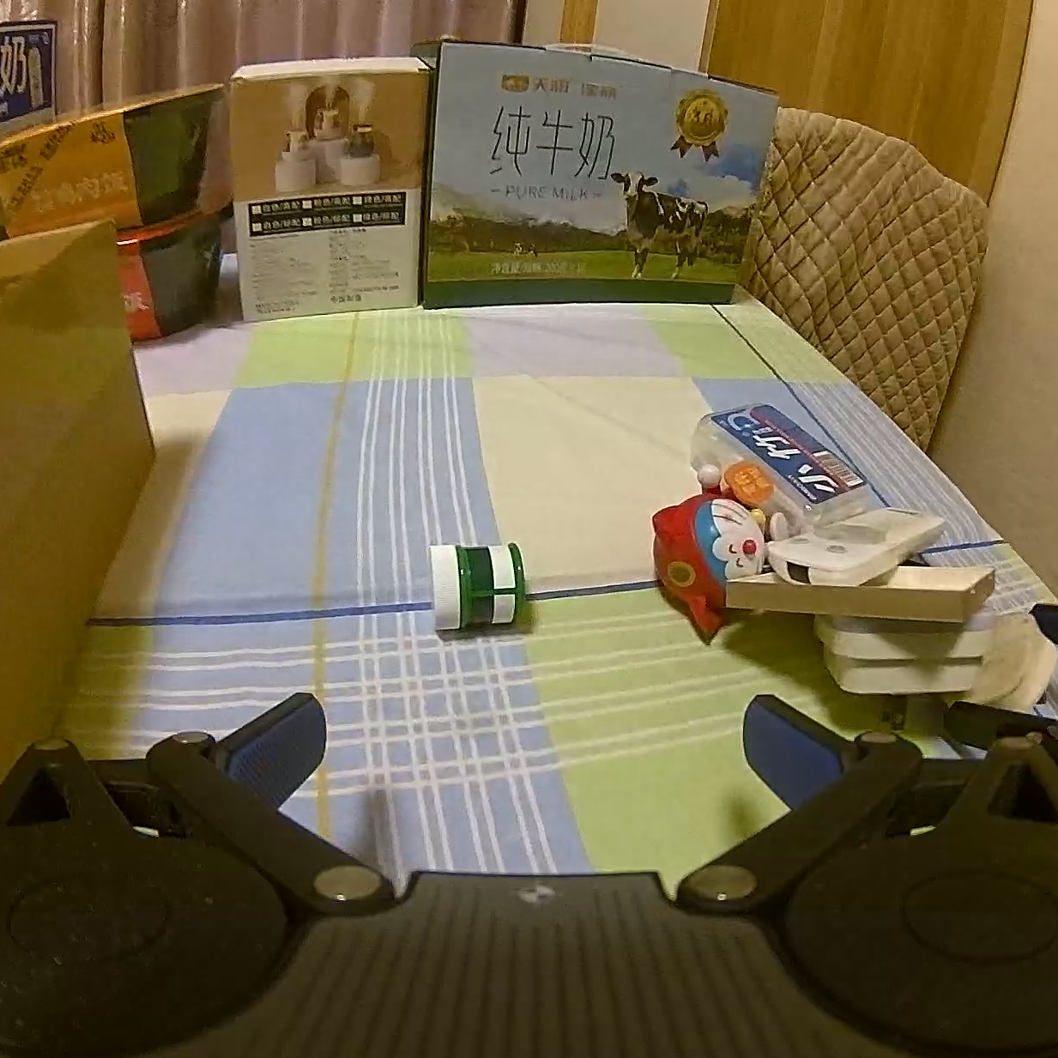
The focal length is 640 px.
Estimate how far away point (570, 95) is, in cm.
36.0
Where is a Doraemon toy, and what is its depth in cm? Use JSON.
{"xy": [715, 537], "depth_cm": 23.0}
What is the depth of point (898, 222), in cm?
58.9
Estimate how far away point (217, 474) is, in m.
0.283
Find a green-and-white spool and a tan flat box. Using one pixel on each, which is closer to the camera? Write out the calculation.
Green-and-white spool: pixel (479, 589), depth ≈ 22.1 cm
Tan flat box: pixel (861, 595), depth ≈ 18.6 cm
Depths: 18.6 < 22.1
Closer: tan flat box
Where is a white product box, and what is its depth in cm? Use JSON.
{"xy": [333, 190], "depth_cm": 36.5}
